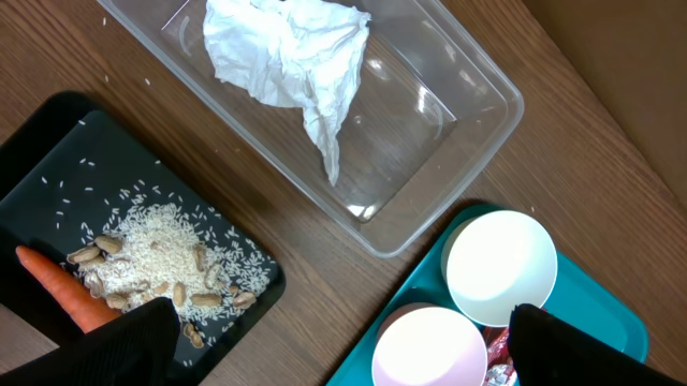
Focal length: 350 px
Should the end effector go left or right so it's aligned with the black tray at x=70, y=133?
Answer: left
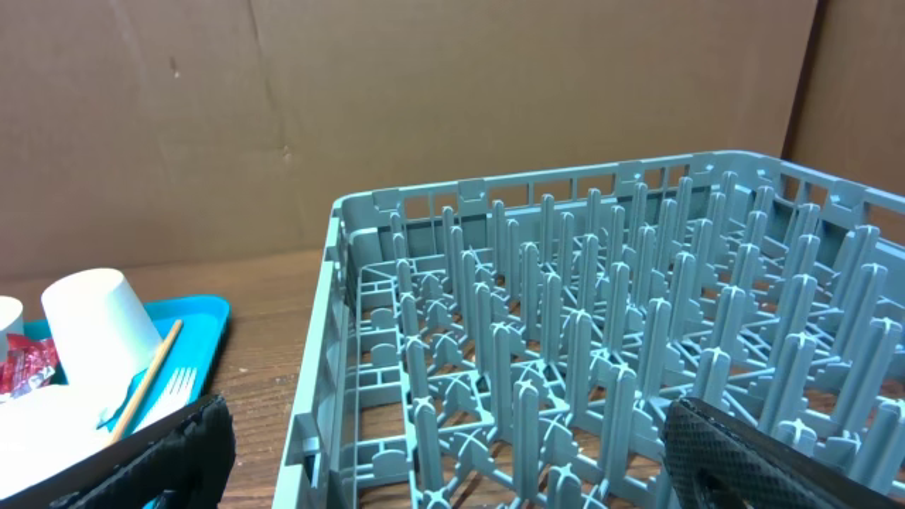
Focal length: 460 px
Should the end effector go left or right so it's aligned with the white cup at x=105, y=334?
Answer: left
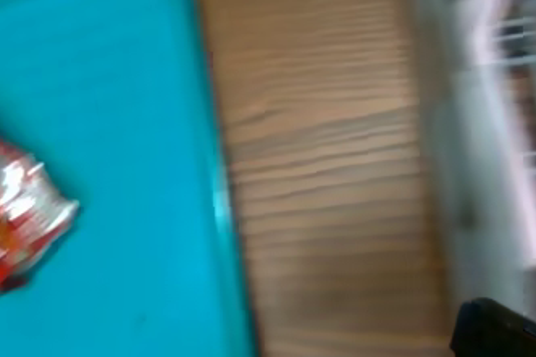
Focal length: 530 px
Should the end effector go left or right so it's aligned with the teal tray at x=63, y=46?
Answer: left
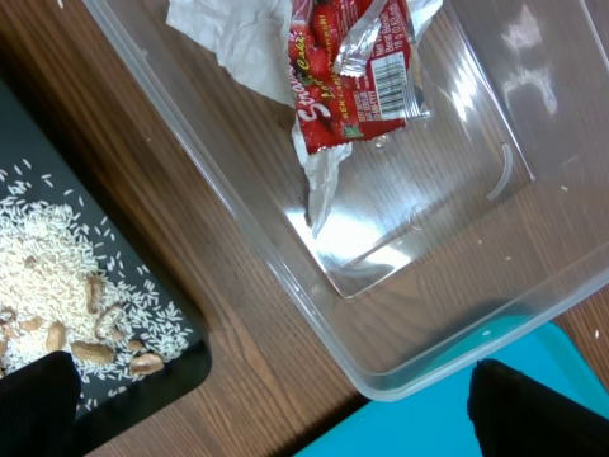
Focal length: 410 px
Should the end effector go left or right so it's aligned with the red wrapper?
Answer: right
